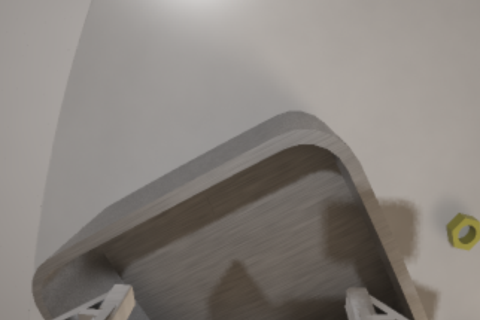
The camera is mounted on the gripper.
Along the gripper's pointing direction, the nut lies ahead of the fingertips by 11.6 cm.
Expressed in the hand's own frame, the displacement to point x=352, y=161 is 3.9 cm to the right, 3.1 cm up and 4.5 cm forward.
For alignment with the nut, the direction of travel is right.
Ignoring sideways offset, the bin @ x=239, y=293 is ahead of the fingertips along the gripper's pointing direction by 11.7 cm.
